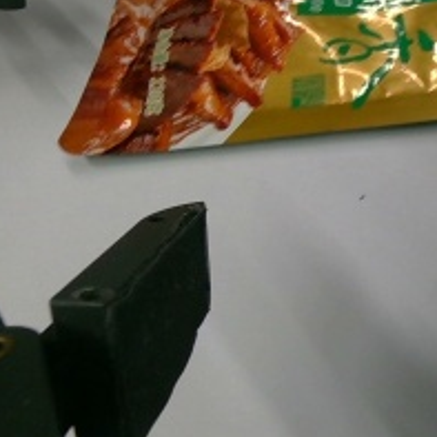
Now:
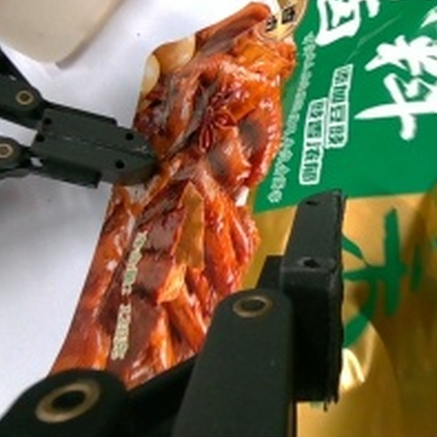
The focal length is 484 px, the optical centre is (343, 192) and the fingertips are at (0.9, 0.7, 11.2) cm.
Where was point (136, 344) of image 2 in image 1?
[174, 103]
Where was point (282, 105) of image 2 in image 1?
out of view
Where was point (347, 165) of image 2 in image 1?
out of view
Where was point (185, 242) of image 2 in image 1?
[226, 32]
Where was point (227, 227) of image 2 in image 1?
[270, 22]
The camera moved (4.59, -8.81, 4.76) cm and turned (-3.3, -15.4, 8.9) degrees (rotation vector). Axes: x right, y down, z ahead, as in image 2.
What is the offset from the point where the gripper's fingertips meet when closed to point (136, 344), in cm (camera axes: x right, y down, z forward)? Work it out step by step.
Match in image 1: (174, 103)
Lens distortion: small
With the camera's turn undone = (174, 103) rotated by (3.3, 15.4, -8.9) degrees = (296, 96)
Disparity in y = 96 - 344 = -248 px
Pixels from centre = 96 - 192 = -96 px
Depth = (focal length × move down - pixels from centre × move ahead) / disparity = (484 × (-8.81) - (-96) × 4.76) / (-248) = (-4264.04 - (-456.96)) / (-248) = -3807.08 / (-248) = 15.4 cm
Right of the camera = (x - centre x) × depth / focal length = (136 - 343) × 15.4 / 484 = -6.6 cm
Down from the camera = (y - centre y) × depth / focal length = (344 - 192) × 15.4 / 484 = 4.8 cm
From the fingertips = (right, down, depth) - fingertips = (-6.6, 4.8, 15.4) - (0.9, 0.7, 11.2) = (-7.5, 4.1, 4.2) cm
If I closed now, would that point be between the fingertips? no
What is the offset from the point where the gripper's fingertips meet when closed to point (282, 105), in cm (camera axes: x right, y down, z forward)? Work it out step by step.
Match in image 1: out of view, so can't triangulate
Estimated depth ≈ 15.4 cm
Right of the camera = (x - centre x) × depth / focal length = (282 - 343) × 15.4 / 484 = -1.9 cm
Down from the camera = (y - centre y) × depth / focal length = (105 - 192) × 15.4 / 484 = -2.8 cm
From the fingertips = (right, down, depth) - fingertips = (-1.9, -2.8, 15.4) - (0.9, 0.7, 11.2) = (-2.8, -3.5, 4.2) cm
If I closed now, would that point be between the fingertips? no
